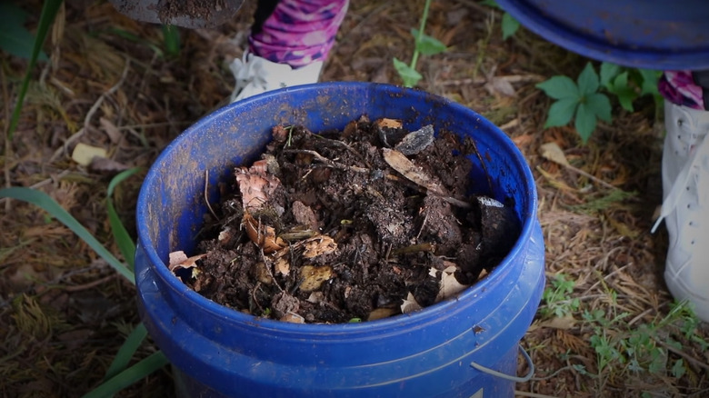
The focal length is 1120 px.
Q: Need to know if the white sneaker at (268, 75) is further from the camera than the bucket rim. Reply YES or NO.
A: YES.
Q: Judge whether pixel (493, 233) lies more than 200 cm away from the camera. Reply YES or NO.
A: NO.
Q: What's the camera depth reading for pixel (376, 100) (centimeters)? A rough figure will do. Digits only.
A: 99
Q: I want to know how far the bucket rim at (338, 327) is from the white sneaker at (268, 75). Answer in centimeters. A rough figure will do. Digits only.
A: 46
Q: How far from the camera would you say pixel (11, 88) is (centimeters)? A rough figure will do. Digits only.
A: 131
